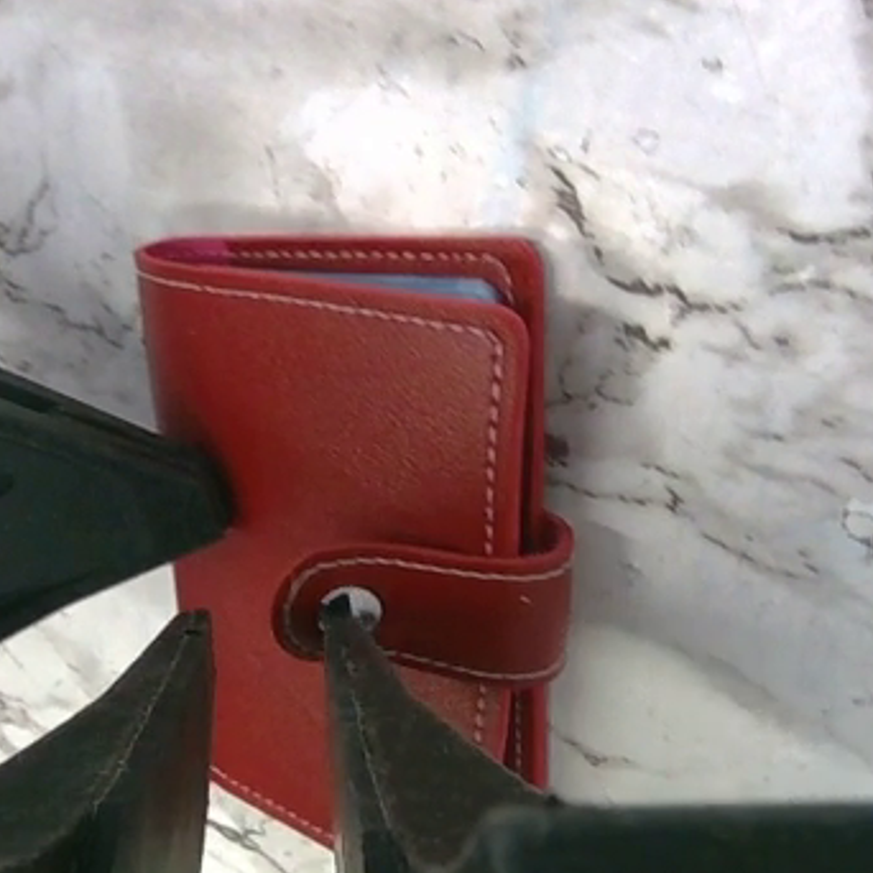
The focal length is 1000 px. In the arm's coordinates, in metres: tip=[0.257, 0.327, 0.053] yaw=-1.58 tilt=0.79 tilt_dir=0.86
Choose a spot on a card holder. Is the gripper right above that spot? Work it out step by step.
Card holder: at (353, 435)
Where the gripper would land: (310, 608)
Gap right in the picture ~ 0.004 m
Gap up in the picture ~ 0.027 m
Picture right, in the arm's axes = (cos(yaw), sin(yaw)) = (cos(-1.58), sin(-1.58)) = (-0.009, -1.000)
Picture up, in the arm's axes = (-sin(yaw), cos(yaw)) = (1.000, -0.009)
Move = gap right * picture right + gap up * picture up = 0.004 * (-0.009, -1.000) + 0.027 * (1.000, -0.009) = (0.027, -0.004) m
New position = tip + move = (0.257, 0.327) + (0.027, -0.004) = (0.284, 0.323) m
Length of the move = sqrt(0.027**2 + (-0.004)**2) = 0.027 m
Lined up (within 0.02 m)? 0.027 >= 0.02, so no
